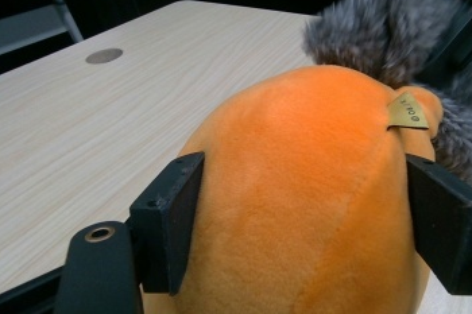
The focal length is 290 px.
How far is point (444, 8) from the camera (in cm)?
11.6
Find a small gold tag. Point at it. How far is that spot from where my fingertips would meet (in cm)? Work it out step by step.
Where the fingertips would meet: at (298, 171), depth ~ 11.4 cm
Small gold tag: at (407, 112), depth ~ 8.8 cm
Ahead = object depth - fingertip depth = 8.8 - 11.4 = -2.6 cm
Right of the fingertips ~ 3.1 cm
Down from the fingertips ~ -2.0 cm
Straight-line distance = sqrt(ahead**2 + right**2 + down**2) = sqrt((-2.6)**2 + 3.1**2 + (-2.0)**2) = 4.5 cm
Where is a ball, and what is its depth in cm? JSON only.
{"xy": [305, 193], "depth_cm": 7.8}
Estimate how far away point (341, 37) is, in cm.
11.7
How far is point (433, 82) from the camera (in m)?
0.13
